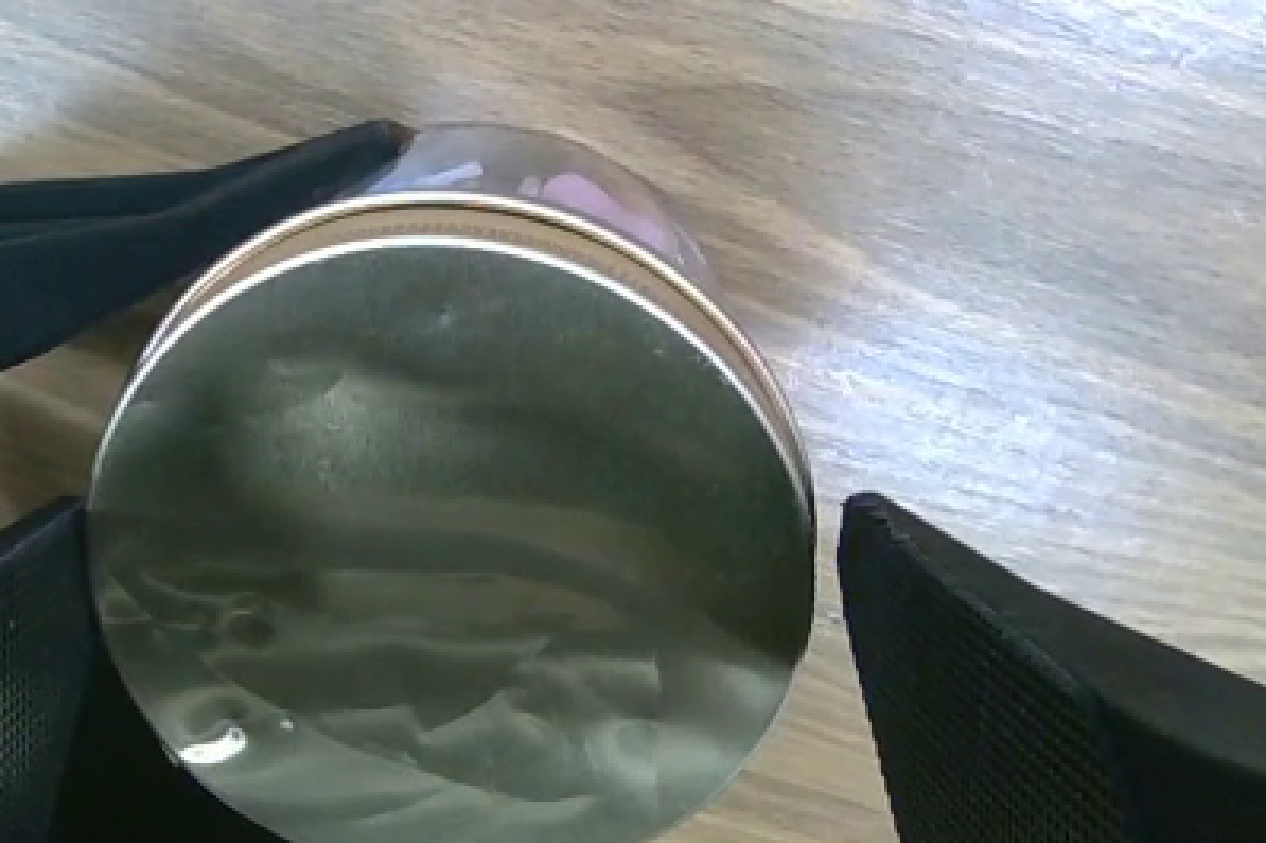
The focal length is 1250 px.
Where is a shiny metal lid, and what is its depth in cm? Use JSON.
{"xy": [456, 507], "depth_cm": 13.6}
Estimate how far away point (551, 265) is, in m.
0.127
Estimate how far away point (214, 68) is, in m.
0.190
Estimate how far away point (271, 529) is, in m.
0.138
